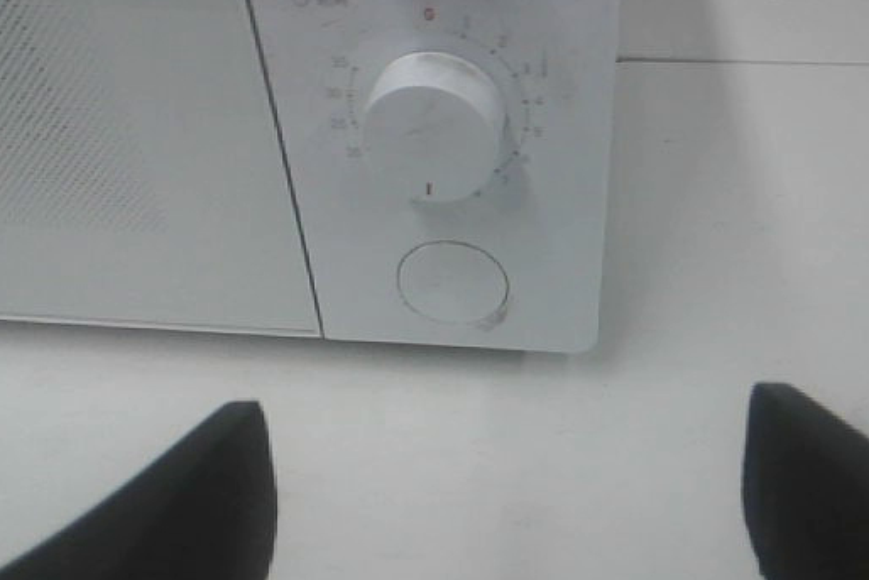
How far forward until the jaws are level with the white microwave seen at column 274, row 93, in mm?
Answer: 131 mm
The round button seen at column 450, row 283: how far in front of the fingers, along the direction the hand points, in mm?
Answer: 141 mm
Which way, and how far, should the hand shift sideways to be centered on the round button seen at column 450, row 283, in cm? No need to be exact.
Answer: left: 1 cm
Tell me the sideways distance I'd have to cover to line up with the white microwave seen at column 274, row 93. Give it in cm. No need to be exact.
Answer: left: 6 cm
